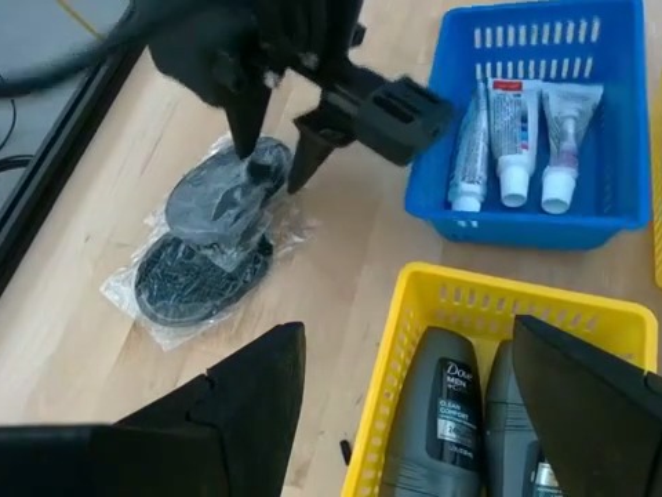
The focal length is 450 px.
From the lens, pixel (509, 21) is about 27.5 cm away.
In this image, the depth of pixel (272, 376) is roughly 7.9 cm.
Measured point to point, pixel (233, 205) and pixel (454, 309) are 15.5 cm apart.
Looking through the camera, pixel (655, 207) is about 23.8 cm away.
